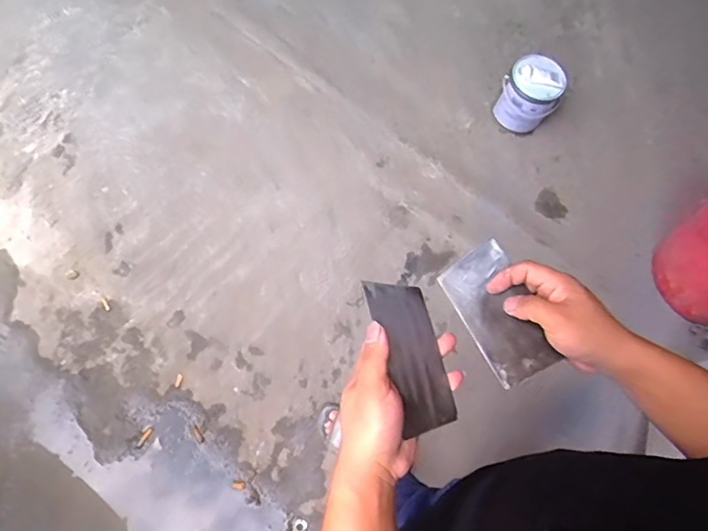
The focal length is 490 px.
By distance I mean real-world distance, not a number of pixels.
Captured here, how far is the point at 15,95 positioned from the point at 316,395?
1299 mm

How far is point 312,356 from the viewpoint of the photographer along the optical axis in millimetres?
1306

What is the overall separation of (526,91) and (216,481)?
4.376 feet

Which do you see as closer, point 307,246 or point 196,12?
point 307,246

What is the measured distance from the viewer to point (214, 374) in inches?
51.54

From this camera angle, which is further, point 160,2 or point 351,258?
point 160,2

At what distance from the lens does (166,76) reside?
1504mm

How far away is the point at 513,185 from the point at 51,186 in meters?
1.354

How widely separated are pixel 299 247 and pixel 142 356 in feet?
1.681

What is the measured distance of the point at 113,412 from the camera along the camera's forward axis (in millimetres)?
1273

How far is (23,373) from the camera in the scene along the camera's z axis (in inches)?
50.31

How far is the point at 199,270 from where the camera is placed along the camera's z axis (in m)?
1.364

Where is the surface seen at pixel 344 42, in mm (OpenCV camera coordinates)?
(-31, -712, 1571)

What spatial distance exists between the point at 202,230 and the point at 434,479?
36.29 inches

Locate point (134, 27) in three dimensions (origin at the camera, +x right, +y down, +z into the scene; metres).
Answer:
(-0.686, -0.745, 1.537)

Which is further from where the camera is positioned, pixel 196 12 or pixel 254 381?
pixel 196 12

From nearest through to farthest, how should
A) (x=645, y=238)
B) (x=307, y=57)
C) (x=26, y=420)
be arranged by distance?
(x=26, y=420) < (x=645, y=238) < (x=307, y=57)

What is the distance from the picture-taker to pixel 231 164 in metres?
1.393

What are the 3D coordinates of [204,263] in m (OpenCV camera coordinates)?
(-0.417, -0.006, 1.369)

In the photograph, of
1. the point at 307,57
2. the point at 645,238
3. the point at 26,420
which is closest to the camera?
the point at 26,420

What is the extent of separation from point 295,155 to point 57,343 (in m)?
0.827

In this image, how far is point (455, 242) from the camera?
4.493ft

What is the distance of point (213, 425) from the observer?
4.219 feet
